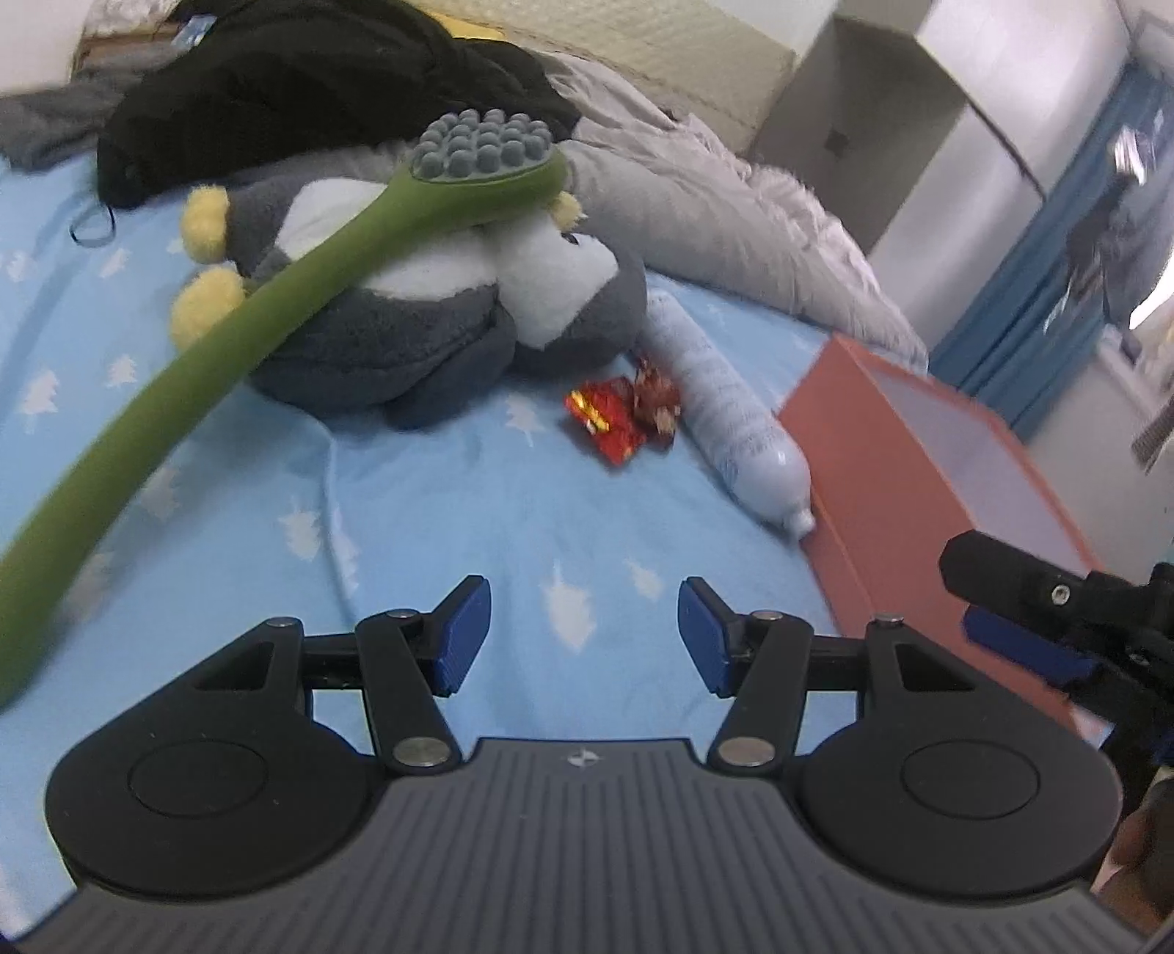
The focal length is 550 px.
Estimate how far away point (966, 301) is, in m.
1.968
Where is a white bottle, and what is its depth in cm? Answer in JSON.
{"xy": [727, 419], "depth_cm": 38.4}
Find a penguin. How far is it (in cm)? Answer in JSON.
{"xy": [441, 323], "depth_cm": 27.9}
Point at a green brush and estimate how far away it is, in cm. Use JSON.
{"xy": [243, 323], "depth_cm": 19.5}
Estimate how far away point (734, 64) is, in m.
1.516
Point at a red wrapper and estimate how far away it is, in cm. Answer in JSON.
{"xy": [610, 426], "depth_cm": 35.0}
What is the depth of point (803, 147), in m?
1.798
